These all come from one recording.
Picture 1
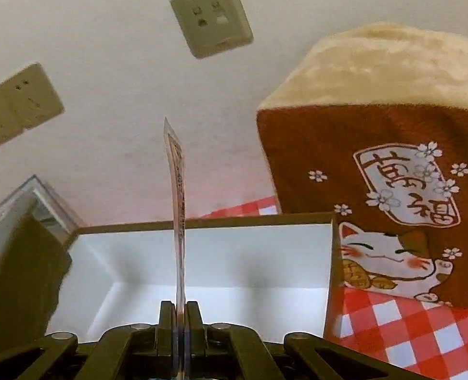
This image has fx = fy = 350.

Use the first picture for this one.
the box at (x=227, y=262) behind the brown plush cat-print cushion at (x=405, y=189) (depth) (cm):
13.5
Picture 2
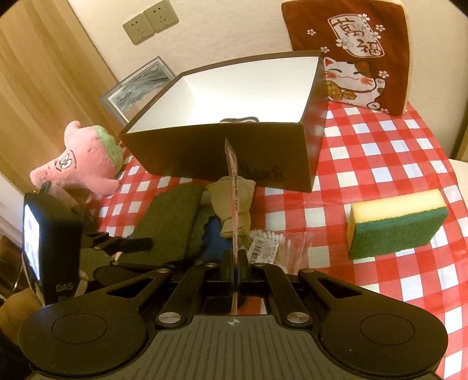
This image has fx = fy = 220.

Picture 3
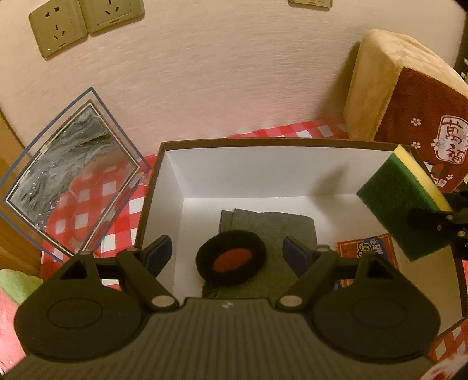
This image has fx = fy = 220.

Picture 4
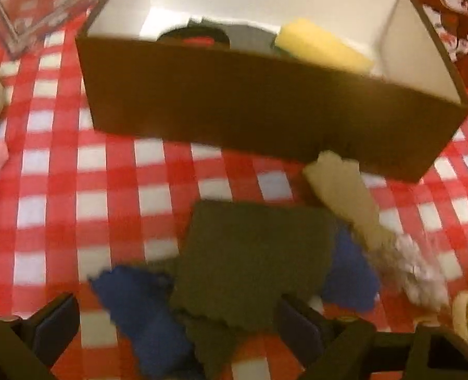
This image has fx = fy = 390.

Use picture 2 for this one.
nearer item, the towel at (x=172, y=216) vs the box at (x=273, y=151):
box
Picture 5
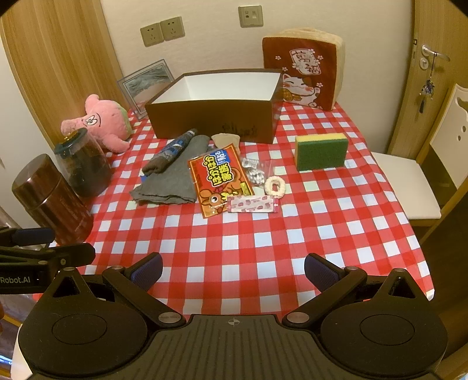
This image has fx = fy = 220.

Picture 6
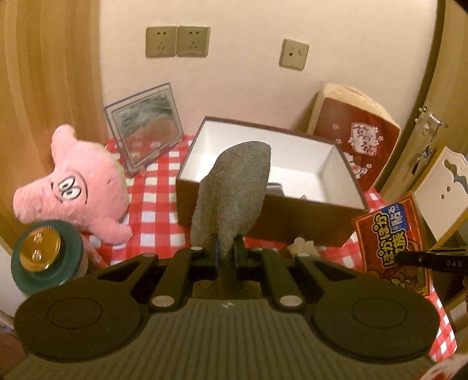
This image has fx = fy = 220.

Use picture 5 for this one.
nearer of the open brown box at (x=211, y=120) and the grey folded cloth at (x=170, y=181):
grey folded cloth
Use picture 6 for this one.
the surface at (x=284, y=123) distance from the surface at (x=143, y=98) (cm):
47.0
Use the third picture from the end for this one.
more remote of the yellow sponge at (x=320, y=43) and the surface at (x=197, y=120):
yellow sponge at (x=320, y=43)
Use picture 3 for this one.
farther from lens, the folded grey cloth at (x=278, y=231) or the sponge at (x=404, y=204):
folded grey cloth
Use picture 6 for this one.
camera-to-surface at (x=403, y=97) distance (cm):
68.8
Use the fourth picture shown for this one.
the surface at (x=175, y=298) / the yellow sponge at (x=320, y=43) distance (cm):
32.6
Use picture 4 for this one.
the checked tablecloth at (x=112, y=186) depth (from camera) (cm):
34.1
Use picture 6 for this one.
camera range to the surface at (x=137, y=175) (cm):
50.0
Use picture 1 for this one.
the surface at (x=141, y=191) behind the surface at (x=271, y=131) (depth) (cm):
26.9
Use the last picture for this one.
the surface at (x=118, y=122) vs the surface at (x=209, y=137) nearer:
surface at (x=118, y=122)
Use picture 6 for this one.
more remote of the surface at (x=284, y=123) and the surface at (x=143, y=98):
surface at (x=284, y=123)
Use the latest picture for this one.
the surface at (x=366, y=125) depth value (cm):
45.7
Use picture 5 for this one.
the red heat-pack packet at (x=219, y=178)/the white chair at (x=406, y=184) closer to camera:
red heat-pack packet
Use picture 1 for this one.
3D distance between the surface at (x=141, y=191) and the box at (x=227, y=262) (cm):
24.1
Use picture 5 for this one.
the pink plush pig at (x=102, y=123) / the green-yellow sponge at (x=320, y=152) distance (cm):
58.1
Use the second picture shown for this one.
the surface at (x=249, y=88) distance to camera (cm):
45.1
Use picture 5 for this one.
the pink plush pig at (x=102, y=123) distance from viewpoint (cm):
52.2
